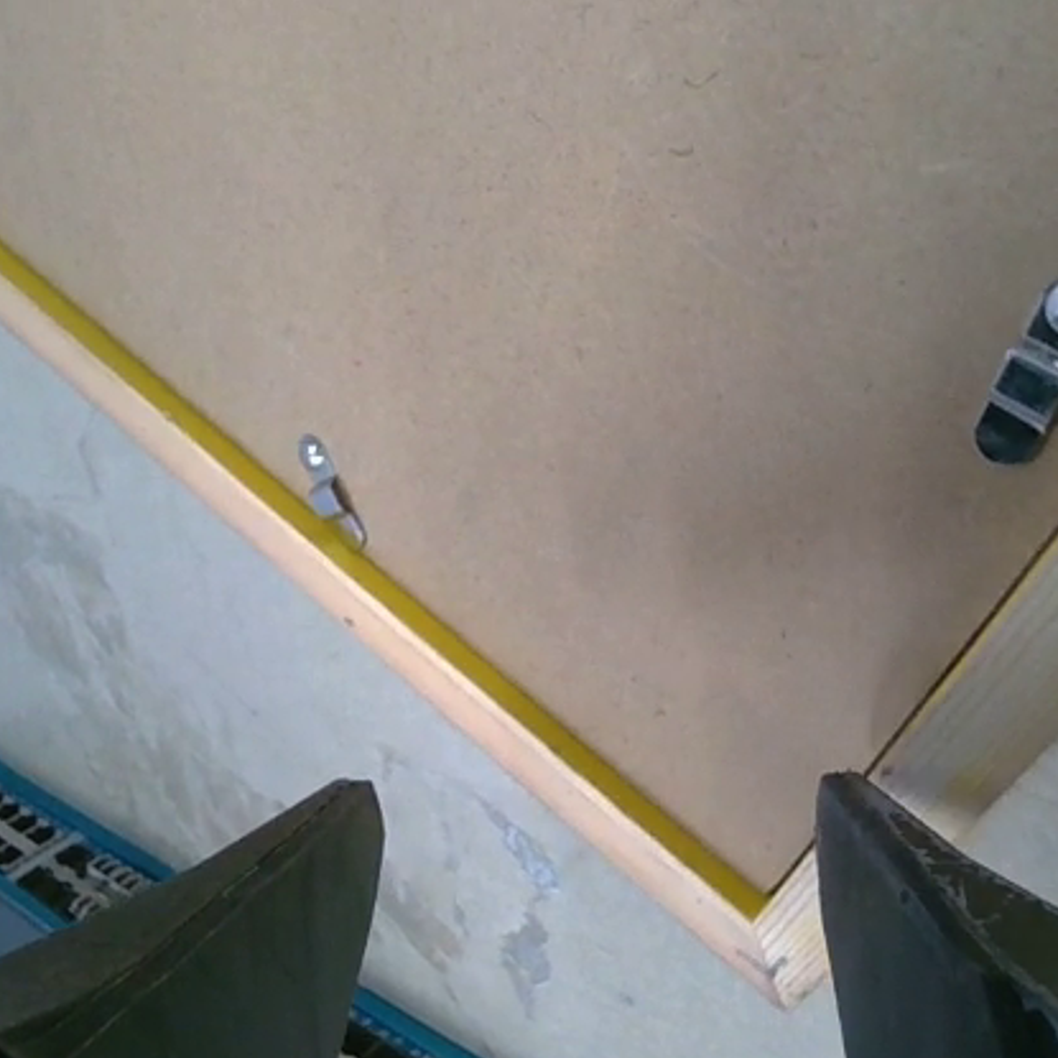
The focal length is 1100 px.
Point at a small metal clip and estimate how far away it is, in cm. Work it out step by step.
Pixel: (327, 498)
Endpoints: (301, 443), (346, 534)
Size in pixels = √((346 − 301)² + (534 − 443)²) = 102 px
Real size ≈ 1.9 cm
Depth = focal length × real size / size in pixels = 1100 × 1.9 / 102 = 20.5 cm
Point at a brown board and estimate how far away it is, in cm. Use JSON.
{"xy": [613, 246], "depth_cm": 14.6}
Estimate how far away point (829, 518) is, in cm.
14.7
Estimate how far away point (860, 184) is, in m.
0.123
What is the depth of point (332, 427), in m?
0.201
